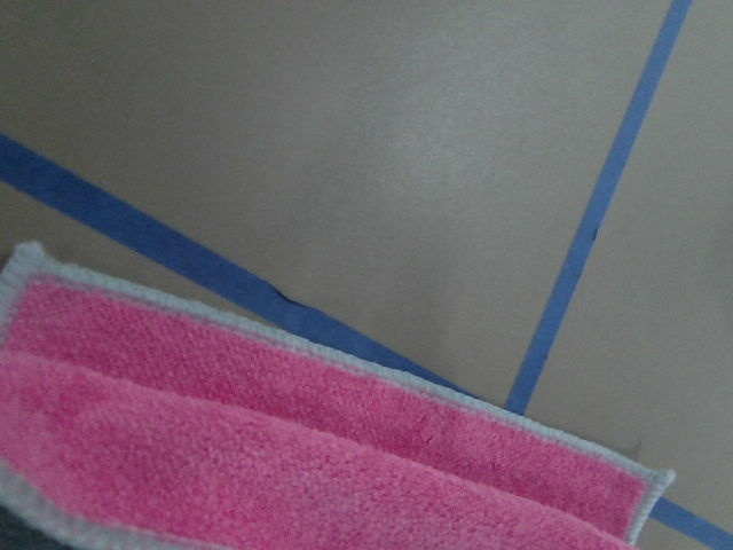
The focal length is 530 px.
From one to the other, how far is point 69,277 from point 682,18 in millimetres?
258

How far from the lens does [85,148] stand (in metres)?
0.138

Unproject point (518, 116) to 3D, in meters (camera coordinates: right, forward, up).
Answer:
(0.056, 0.195, 0.059)

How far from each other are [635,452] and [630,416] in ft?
0.053

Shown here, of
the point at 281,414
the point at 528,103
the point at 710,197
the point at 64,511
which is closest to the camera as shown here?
the point at 64,511

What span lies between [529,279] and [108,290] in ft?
0.466

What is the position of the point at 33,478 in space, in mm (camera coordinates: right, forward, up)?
(-83, 131, -50)

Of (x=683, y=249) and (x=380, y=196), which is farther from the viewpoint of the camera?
(x=683, y=249)

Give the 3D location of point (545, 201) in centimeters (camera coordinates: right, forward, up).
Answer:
(6.8, 20.1, 2.9)

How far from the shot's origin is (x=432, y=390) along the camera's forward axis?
0.179m

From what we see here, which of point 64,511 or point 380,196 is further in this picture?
point 380,196

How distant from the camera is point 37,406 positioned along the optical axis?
5.30 inches

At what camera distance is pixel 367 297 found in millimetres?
172

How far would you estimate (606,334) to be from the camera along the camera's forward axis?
0.216 m

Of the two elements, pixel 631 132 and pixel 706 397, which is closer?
pixel 631 132

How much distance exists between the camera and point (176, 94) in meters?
0.147

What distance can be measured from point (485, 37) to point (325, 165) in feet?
0.255

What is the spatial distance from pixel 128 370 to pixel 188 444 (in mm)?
25

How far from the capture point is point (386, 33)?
17.2 centimetres

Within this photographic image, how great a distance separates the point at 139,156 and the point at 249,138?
0.100ft

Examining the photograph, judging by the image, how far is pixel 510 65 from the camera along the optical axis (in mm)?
193

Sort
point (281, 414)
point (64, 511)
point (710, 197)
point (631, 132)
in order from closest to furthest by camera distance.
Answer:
1. point (64, 511)
2. point (281, 414)
3. point (631, 132)
4. point (710, 197)

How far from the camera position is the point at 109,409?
13.8 centimetres
